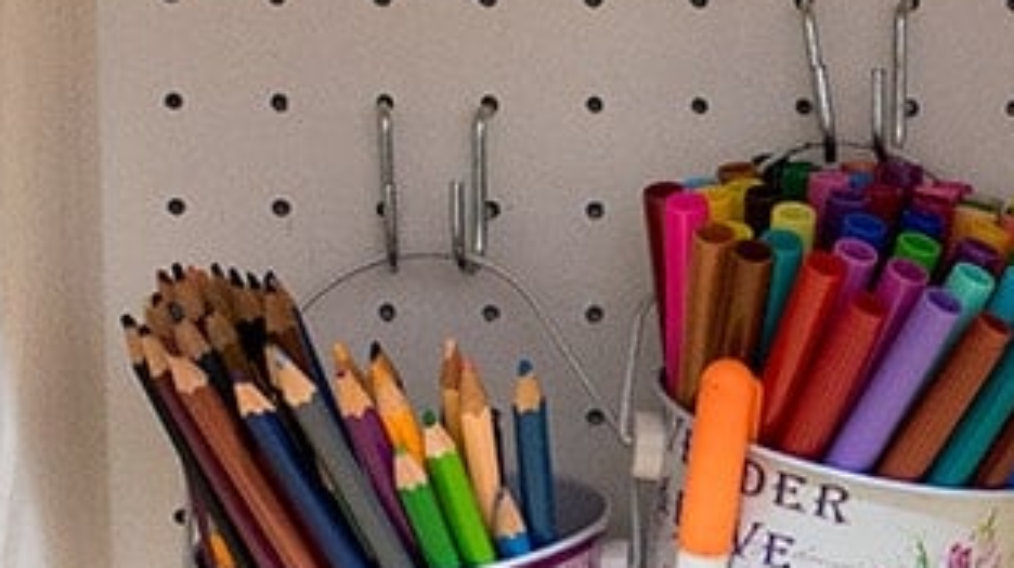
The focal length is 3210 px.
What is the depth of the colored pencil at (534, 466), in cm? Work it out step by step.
Edge pixels: (526, 364), (541, 547)
Physical span across the line of sight ≈ 5.4 cm
Span in the image = sqrt((541 - 526)^2 + (547 - 364)^2) = 184 px
Depth = focal length * physical span / span in the image = 3210 * 5.4 / 184 = 94.2 cm
